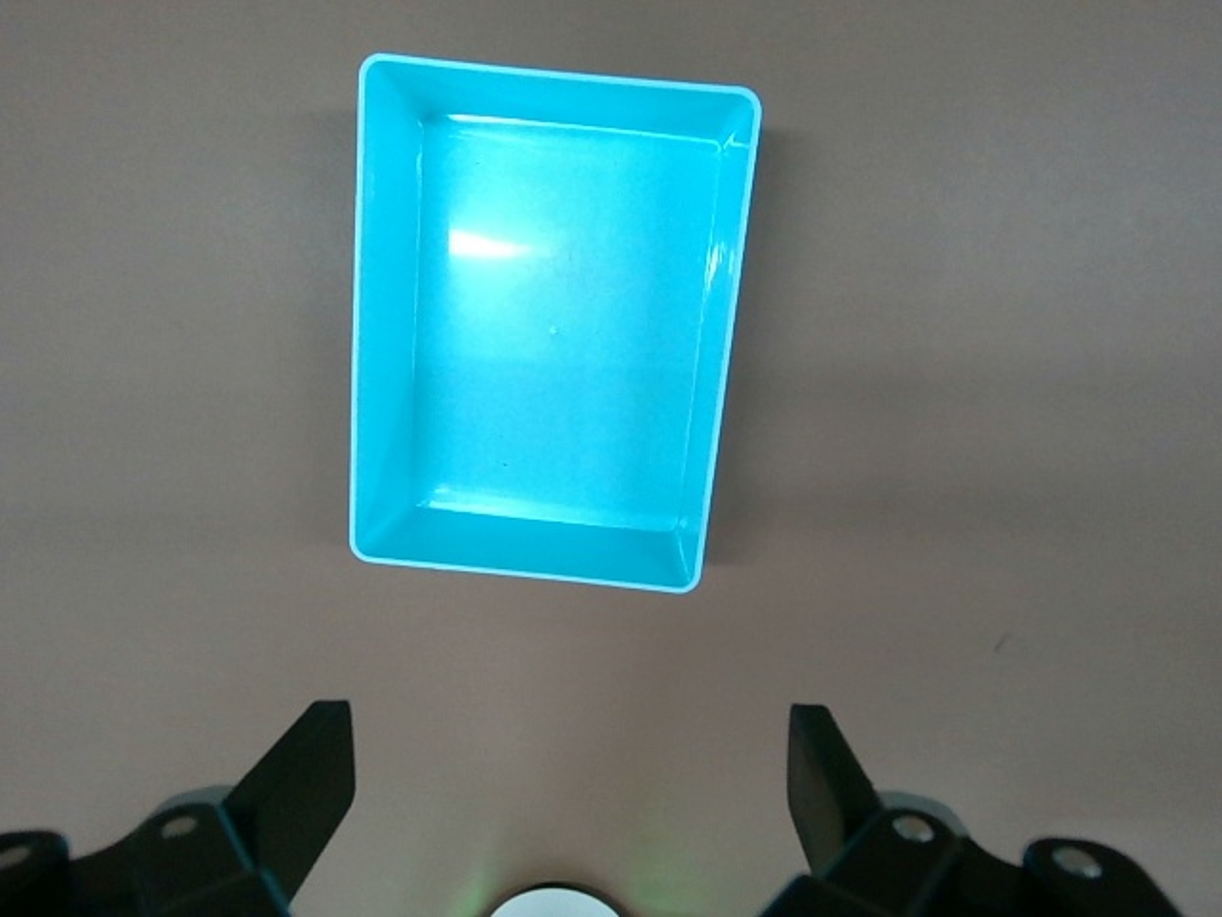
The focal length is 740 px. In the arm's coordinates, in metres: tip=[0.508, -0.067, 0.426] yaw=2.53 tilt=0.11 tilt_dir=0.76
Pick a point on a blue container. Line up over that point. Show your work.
Blue container: pixel (545, 551)
Going straight down, the gripper lands at: (615, 440)
Gap right in the picture ~ -0.052 m
Gap up in the picture ~ -0.073 m
Picture right, in the arm's axes = (cos(yaw), sin(yaw)) = (cos(2.53), sin(2.53)) = (-0.819, 0.574)
Picture up, in the arm's axes = (-sin(yaw), cos(yaw)) = (-0.574, -0.819)
Move = gap right * picture right + gap up * picture up = -0.052 * (-0.819, 0.574) + (-0.073) * (-0.574, -0.819) = (0.084, 0.030) m
Target = tip + move = (0.508, -0.067) + (0.084, 0.030) = (0.592, -0.037) m
Distance to move = sqrt(0.084**2 + 0.030**2) = 0.089 m
Lined up before moving (within 0.02 m)? 0.089 >= 0.02, so no
